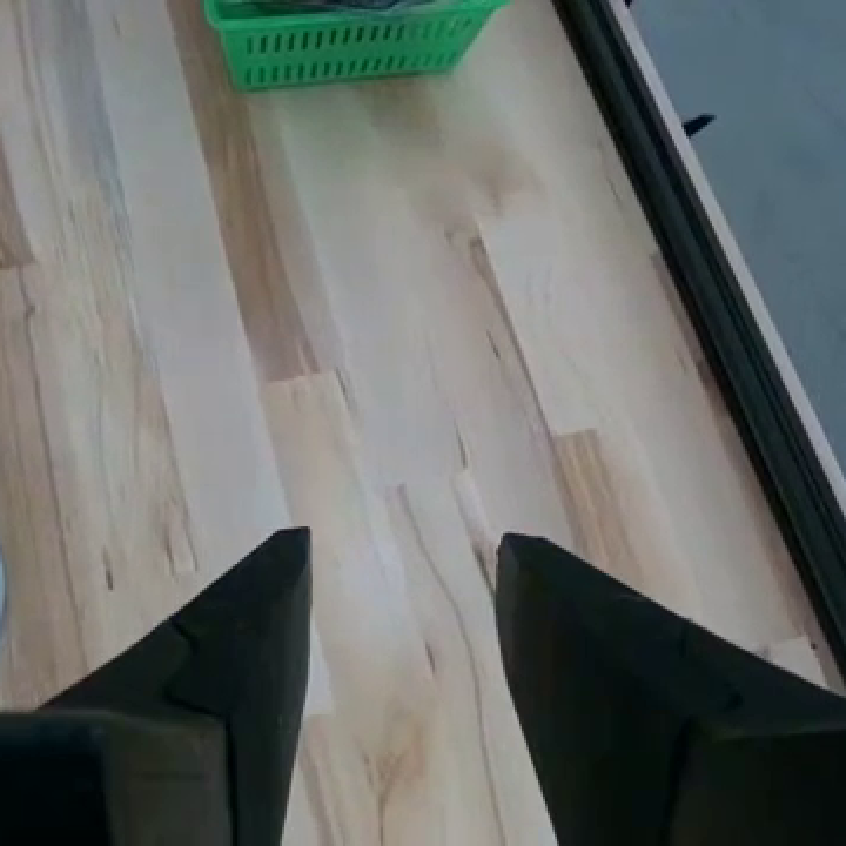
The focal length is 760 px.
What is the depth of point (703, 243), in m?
0.39
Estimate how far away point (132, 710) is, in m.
0.06
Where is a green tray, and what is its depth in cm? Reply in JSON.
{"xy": [301, 48], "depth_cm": 38.4}
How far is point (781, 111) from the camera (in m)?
1.61
